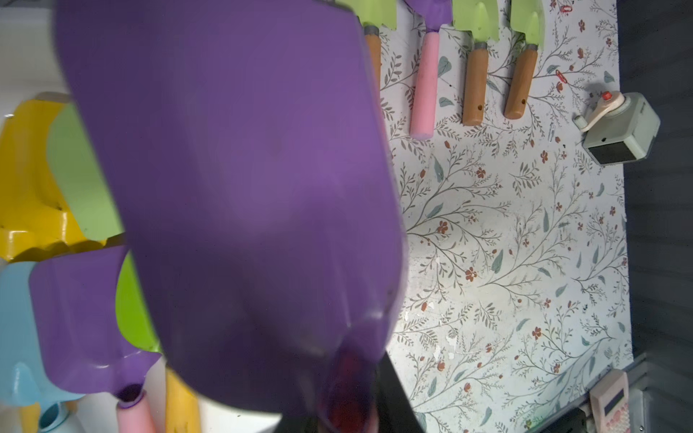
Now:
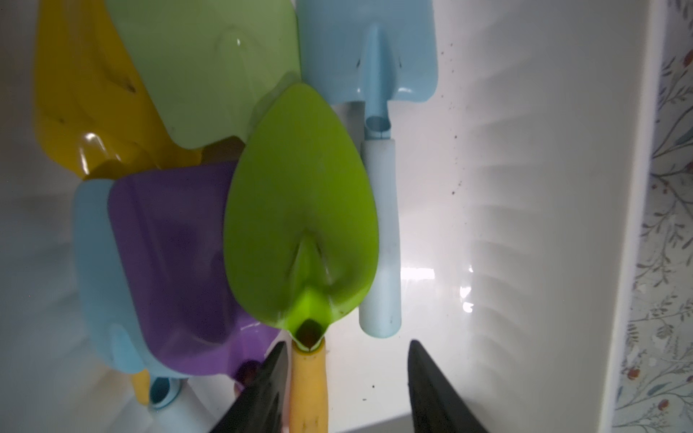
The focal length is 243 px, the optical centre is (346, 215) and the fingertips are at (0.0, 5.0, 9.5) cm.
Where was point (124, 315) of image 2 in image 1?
[29, 355]
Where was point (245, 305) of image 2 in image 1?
[129, 338]
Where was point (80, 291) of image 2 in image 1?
out of view
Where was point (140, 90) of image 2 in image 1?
[65, 209]
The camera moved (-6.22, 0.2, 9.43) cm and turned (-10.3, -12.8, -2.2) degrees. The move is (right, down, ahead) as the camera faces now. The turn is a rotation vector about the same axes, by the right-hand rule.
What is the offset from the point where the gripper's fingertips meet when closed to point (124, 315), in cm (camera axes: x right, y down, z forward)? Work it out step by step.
Match in image 1: (29, 355)
Lens distortion: small, but non-square pixels can throw off triangulation
Depth: about 10.1 cm
Right of the camera: about -9.2 cm
Down from the camera: about 3.9 cm
From the fingertips = (right, down, depth) - fingertips = (-9.2, 3.9, 10.1) - (0.0, 5.0, 9.5) = (-9.2, -1.1, 0.6) cm
Between the fingers? no
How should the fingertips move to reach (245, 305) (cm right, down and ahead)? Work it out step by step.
Match in image 1: (129, 338)
Lens distortion: small, but non-square pixels can throw off triangulation
Depth: about 10.3 cm
Right of the camera: about -4.2 cm
Down from the camera: about 3.5 cm
From the fingertips = (right, down, depth) - fingertips = (-4.2, 3.5, 10.3) - (0.0, 5.0, 9.5) = (-4.2, -1.5, 0.8) cm
Between the fingers? maybe
